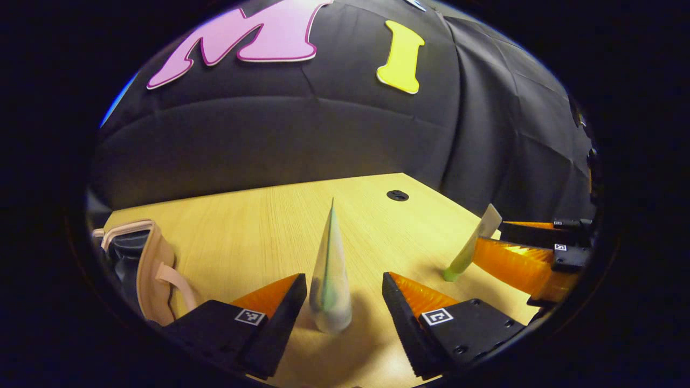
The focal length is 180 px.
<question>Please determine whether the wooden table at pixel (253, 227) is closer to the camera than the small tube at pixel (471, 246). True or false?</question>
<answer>false</answer>
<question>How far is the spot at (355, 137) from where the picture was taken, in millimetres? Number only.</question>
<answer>388</answer>
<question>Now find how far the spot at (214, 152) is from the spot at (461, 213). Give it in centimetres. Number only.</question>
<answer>57.4</answer>
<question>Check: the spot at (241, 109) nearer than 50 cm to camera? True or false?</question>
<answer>true</answer>
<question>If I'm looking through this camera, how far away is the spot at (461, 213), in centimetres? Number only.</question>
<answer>36.4</answer>
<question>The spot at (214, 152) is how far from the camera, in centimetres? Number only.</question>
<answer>26.0</answer>
